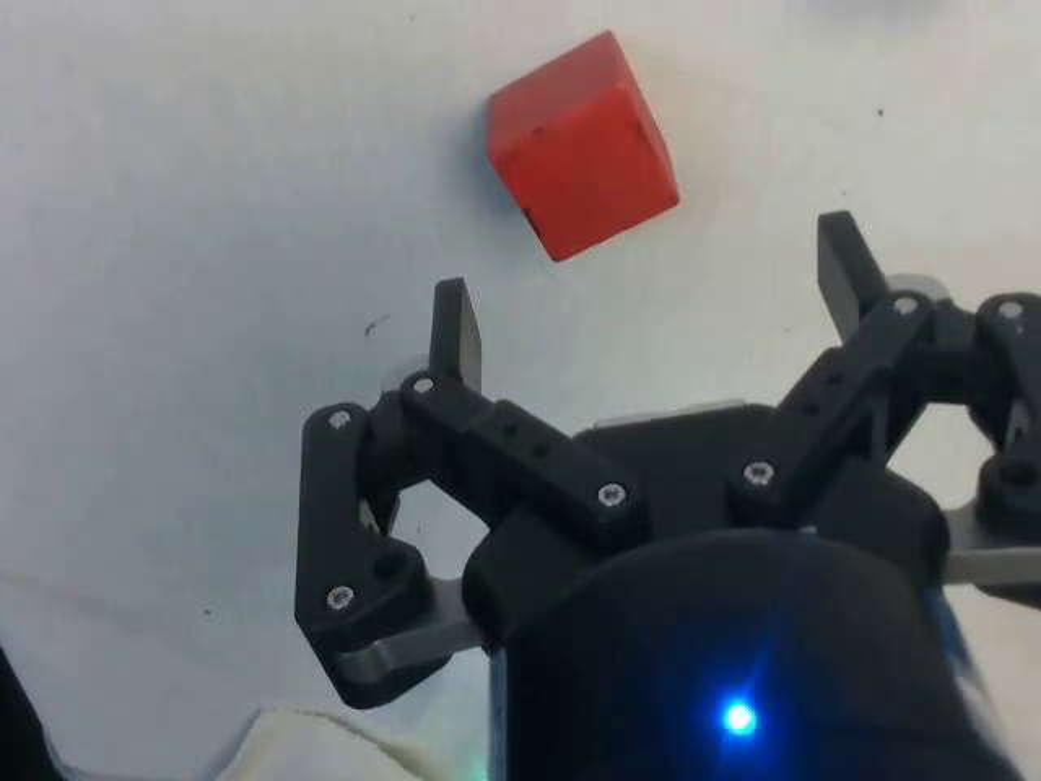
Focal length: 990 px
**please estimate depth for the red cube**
0.319 meters

